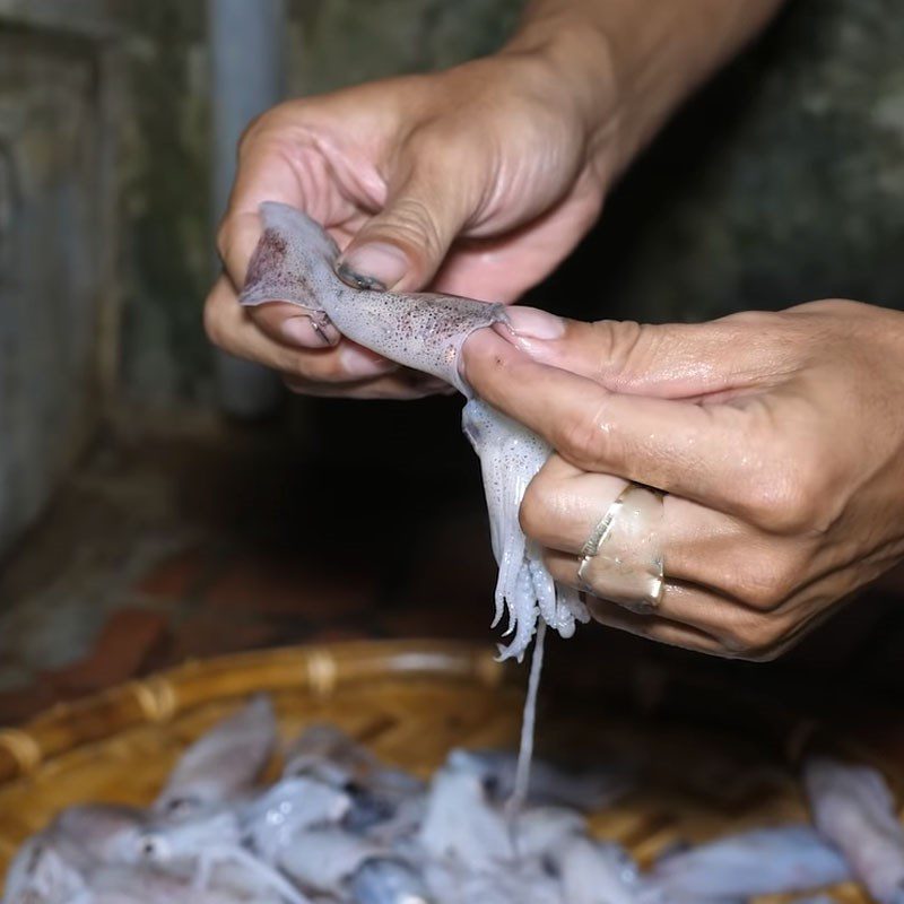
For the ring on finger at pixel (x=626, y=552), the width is 2 cm.
